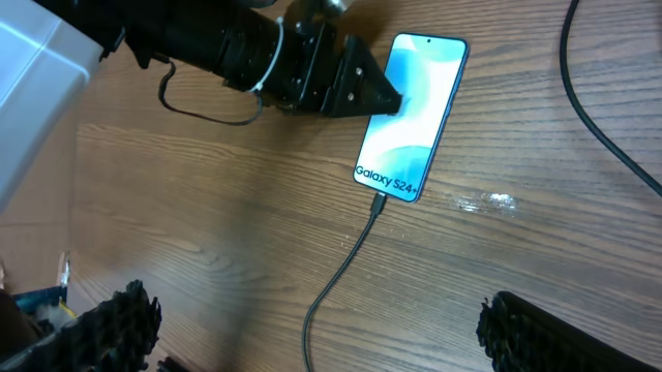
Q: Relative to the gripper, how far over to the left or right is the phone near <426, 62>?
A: From here, 9.1 cm to the right.
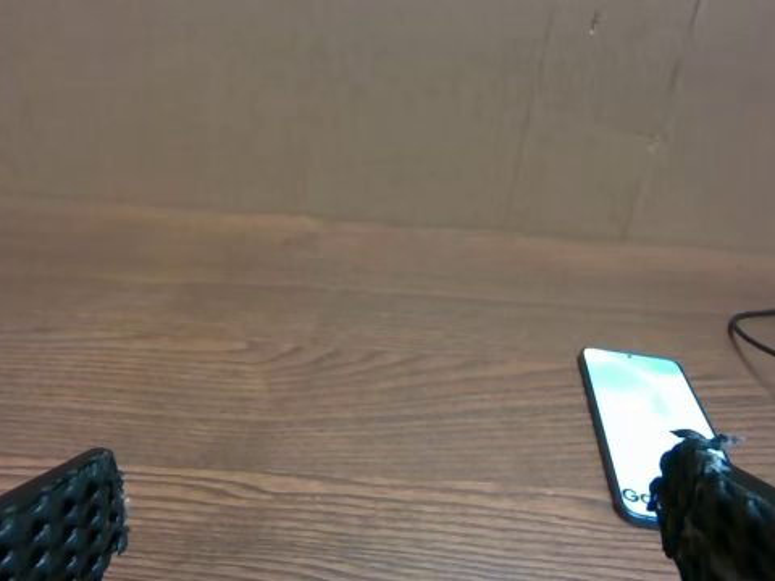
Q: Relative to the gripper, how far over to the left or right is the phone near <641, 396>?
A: From here, 18.7 cm to the right.
